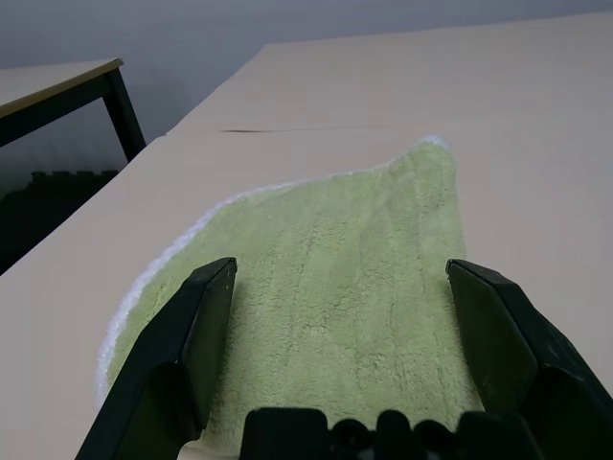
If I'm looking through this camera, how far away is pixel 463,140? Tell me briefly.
Close to 27 centimetres.
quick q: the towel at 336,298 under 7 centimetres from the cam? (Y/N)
N
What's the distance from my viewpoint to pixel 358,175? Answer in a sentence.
Pixel 358,175 sits about 21 centimetres away.
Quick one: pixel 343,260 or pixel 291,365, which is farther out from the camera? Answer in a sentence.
Pixel 343,260 is farther.
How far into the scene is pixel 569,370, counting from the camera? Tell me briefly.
About 7 centimetres from the camera.
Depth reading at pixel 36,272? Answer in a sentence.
It's about 22 centimetres away.
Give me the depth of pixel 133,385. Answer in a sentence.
It's 7 centimetres away.
